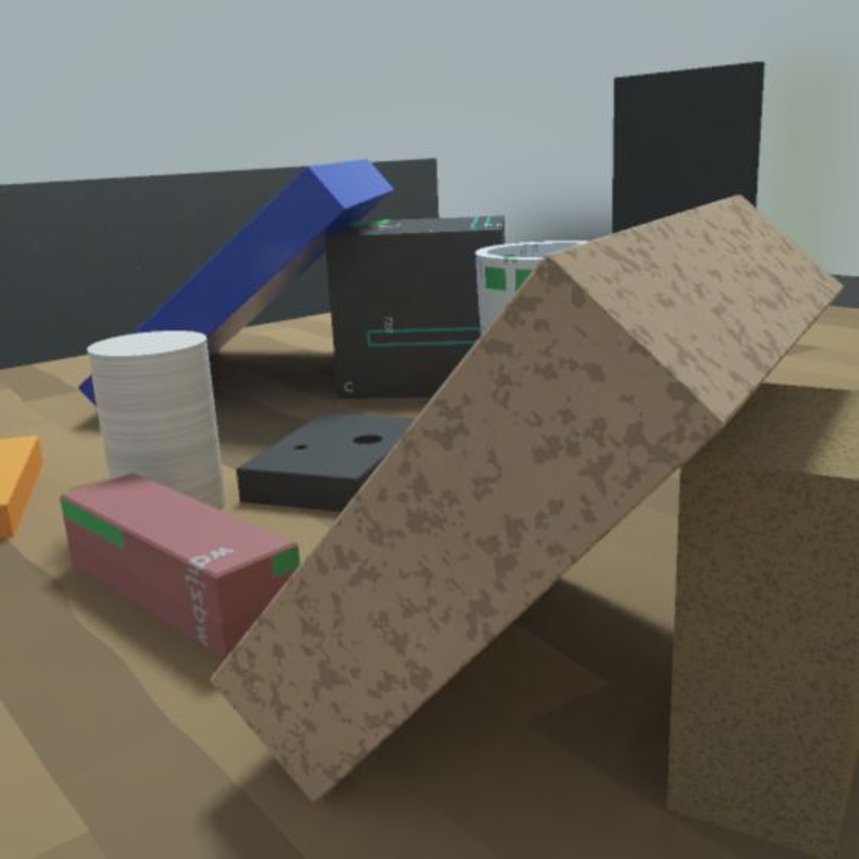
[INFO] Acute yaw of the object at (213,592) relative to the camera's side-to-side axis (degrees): 45 degrees
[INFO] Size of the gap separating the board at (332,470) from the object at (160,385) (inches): 0.2 inches
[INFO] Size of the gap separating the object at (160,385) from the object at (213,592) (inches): 0.3 inches
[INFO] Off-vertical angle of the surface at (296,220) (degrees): 0 degrees
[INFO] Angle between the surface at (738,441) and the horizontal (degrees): 0 degrees
